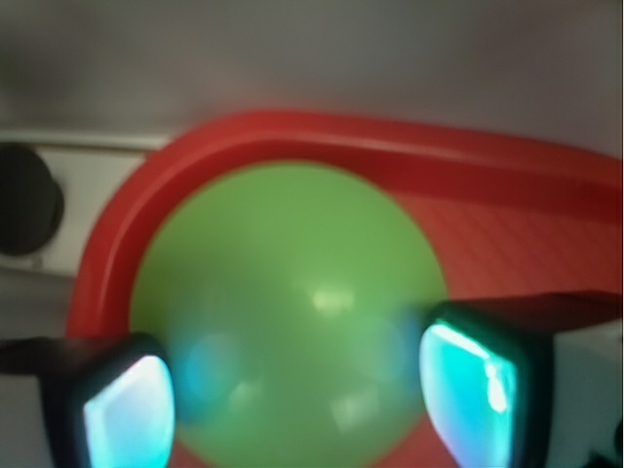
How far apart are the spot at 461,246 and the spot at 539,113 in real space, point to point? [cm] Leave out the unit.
4.5
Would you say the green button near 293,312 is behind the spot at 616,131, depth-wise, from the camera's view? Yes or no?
No.
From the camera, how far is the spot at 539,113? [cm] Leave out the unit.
8.7
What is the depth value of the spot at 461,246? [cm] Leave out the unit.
10.3
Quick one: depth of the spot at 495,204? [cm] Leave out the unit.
10.5
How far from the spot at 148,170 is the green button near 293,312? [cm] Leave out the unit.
5.9
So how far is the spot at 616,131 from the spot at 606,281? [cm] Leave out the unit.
5.0
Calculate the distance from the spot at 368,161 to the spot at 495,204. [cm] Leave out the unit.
4.7
